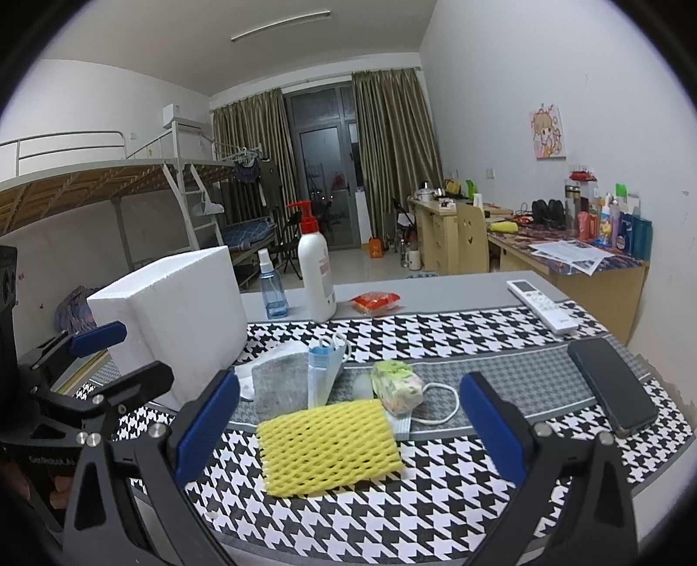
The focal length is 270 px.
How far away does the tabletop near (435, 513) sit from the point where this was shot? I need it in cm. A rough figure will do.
~14 centimeters
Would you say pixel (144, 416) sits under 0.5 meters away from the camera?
yes
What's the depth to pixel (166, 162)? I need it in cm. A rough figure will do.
~148 centimeters
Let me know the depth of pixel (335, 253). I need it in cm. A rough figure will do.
~402 centimeters
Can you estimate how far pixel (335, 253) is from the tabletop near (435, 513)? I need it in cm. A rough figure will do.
~398 centimeters
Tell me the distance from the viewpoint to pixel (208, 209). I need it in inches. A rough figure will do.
~75 inches
